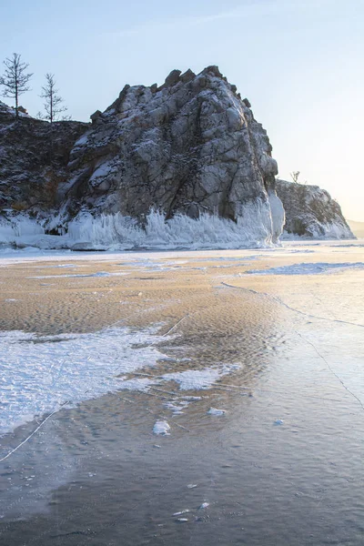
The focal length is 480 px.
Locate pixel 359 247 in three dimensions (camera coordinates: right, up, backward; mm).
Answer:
(13282, 1868, -35812)

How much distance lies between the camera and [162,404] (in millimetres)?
3451

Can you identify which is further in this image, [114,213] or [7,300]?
[114,213]

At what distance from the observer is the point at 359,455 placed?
2.61 m

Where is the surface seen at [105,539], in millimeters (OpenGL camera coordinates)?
(-307, -1063, -1915)

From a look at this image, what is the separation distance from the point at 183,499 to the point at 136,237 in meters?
39.0

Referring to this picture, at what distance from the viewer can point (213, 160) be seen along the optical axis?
148 ft

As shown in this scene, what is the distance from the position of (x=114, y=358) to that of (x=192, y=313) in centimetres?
273

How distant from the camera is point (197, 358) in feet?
15.4

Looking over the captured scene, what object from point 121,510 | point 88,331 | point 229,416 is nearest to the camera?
point 121,510

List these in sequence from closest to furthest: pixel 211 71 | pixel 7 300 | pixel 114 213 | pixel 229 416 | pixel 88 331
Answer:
pixel 229 416 < pixel 88 331 < pixel 7 300 < pixel 114 213 < pixel 211 71

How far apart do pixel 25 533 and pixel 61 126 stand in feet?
176

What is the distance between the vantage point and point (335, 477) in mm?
2398

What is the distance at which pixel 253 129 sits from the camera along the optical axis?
52500 mm

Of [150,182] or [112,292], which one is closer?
[112,292]

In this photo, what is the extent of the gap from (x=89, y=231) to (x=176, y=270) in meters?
23.7

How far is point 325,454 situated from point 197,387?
138cm

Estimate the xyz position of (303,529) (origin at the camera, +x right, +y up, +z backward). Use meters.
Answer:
(0.50, -1.06, -1.98)

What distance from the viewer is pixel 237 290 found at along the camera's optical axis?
10.1 meters

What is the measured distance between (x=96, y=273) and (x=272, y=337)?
9.88m

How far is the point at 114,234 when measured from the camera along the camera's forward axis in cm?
3988

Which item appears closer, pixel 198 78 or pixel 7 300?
pixel 7 300

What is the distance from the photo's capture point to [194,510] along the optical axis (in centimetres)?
212
